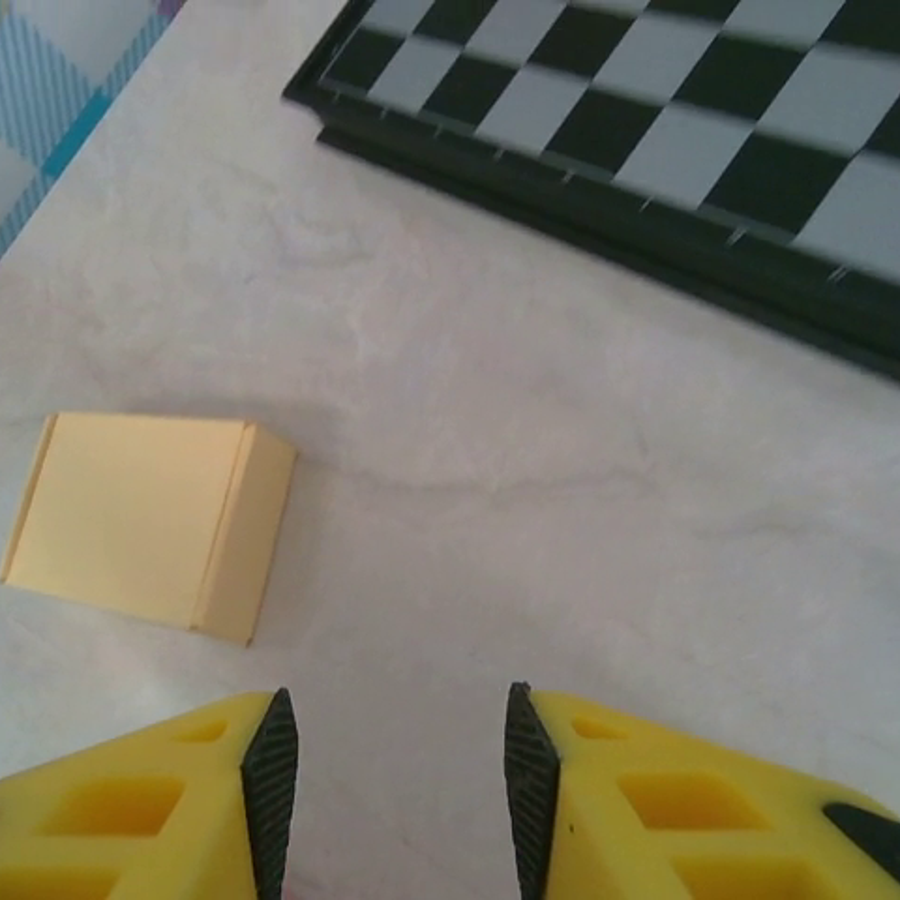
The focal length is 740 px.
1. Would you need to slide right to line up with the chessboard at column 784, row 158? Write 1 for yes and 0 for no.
1
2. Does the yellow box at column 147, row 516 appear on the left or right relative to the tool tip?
left
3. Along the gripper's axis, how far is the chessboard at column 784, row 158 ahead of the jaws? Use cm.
24 centimeters
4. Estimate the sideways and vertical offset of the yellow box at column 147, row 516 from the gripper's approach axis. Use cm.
12 centimeters left / 12 centimeters down
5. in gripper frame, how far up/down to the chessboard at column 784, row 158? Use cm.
5 centimeters up
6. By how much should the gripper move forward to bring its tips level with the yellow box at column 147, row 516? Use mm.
251 millimeters
